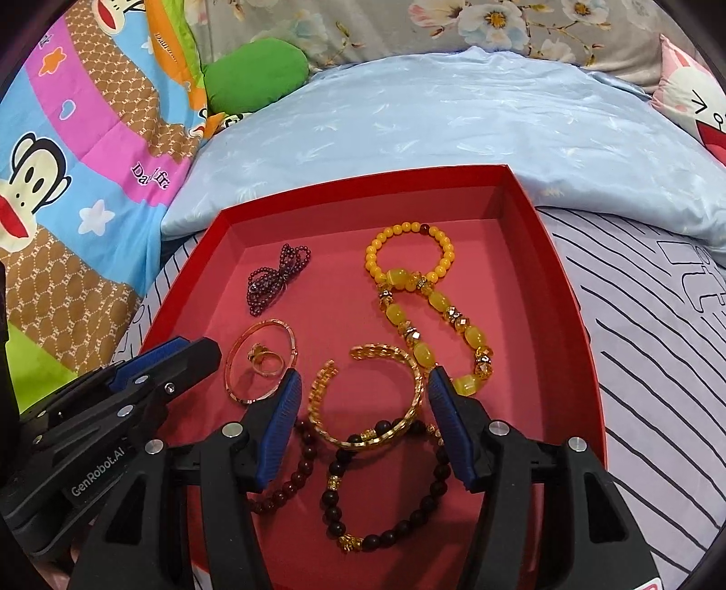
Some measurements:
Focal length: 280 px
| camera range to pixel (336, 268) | 20.4 cm |
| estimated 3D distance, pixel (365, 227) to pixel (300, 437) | 16.0 cm |
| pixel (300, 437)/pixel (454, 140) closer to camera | pixel (300, 437) |
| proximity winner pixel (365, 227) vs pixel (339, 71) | pixel (365, 227) |
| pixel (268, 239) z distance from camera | 24.0 cm |
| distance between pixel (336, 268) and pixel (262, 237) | 8.8 cm |
